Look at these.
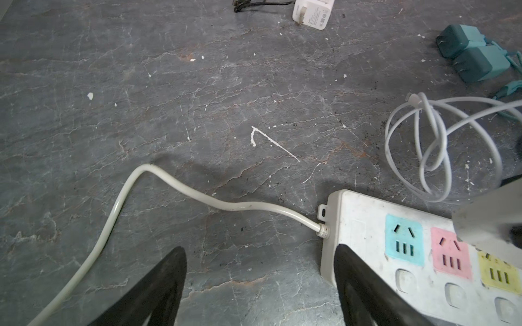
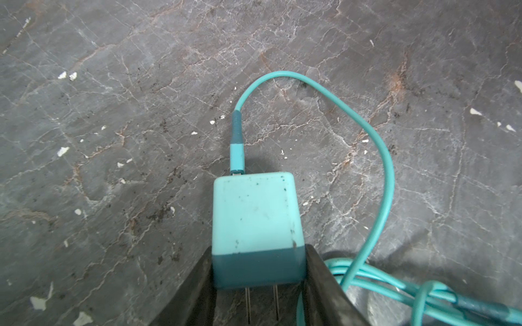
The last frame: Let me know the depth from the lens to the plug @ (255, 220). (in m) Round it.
0.08
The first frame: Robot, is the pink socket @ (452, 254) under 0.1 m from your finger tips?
no
